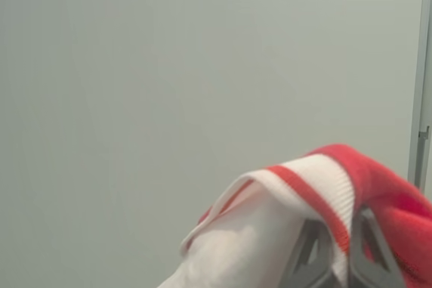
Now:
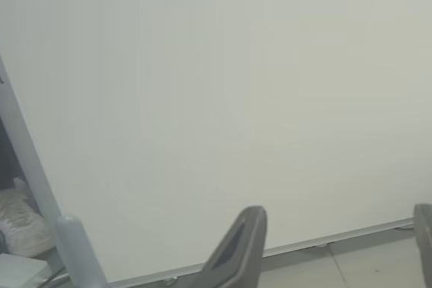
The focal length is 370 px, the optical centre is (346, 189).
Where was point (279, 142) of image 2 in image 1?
[176, 243]
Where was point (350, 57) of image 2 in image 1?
[245, 160]
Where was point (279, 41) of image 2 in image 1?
[172, 149]
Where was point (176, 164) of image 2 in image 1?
[60, 275]
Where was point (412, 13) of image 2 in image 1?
[301, 119]
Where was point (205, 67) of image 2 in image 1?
[94, 177]
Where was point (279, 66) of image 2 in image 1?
[173, 171]
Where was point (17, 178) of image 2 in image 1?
out of view
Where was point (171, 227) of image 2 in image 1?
out of view
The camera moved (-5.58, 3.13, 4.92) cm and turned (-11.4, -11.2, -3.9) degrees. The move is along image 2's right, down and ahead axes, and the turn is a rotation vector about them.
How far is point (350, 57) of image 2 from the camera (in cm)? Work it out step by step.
Same point in image 1: (245, 160)
Lens distortion: small
Without the rotation = (245, 160) rotated by (11.4, 11.2, 3.9) degrees = (322, 81)
Shift in x = 322 − 350 = -28 px
Pixels from centre = 322 − 346 = -24 px
Depth = (focal length × move right − pixels from centre × move ahead) ÷ shift = (370 × (-5.58) − (-24) × 4.92) ÷ (-28) = (-2064.6 − (-118.08)) ÷ (-28) = -1946.52 ÷ (-28) = 69.5 cm
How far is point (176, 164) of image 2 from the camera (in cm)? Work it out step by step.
Same point in image 1: (60, 275)
Lens distortion: too large to triangulate
Estimated depth ≈ 66.7 cm
